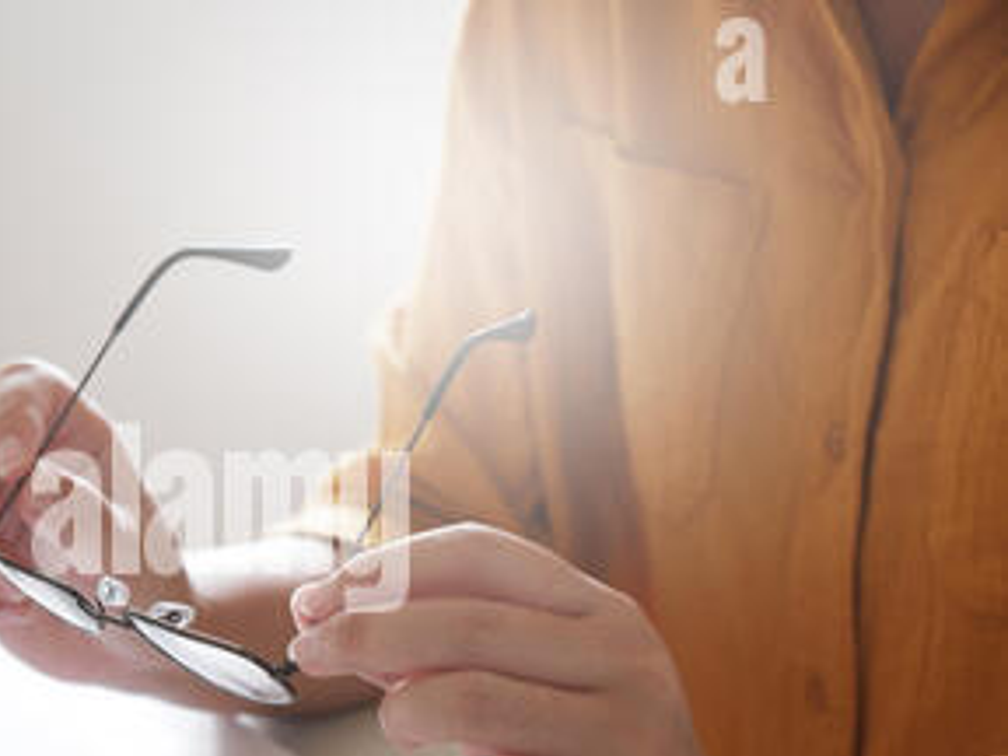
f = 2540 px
### How far is the eyeglasses from where the picture was taken (cm)? Format: JSON
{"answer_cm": 77.0}

